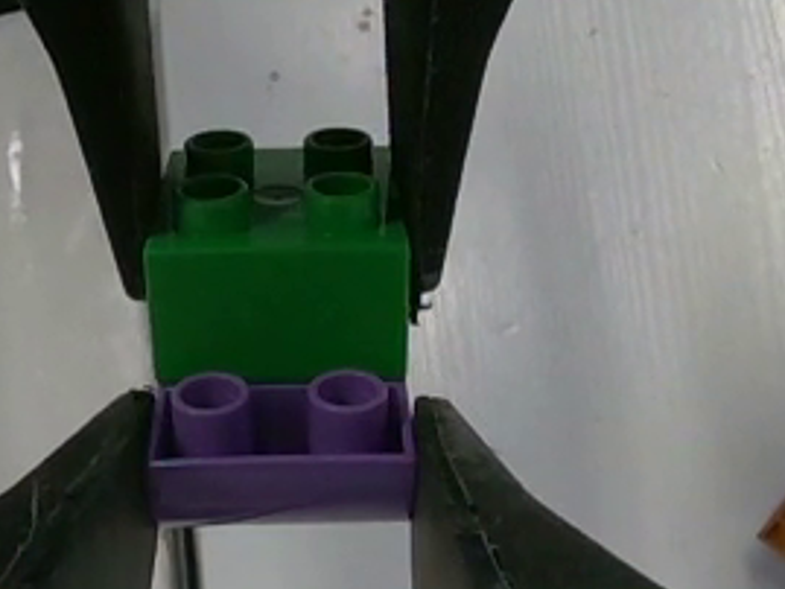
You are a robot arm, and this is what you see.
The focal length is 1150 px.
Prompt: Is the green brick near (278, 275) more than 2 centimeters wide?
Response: Yes

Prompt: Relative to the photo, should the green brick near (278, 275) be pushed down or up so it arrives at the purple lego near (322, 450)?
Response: down

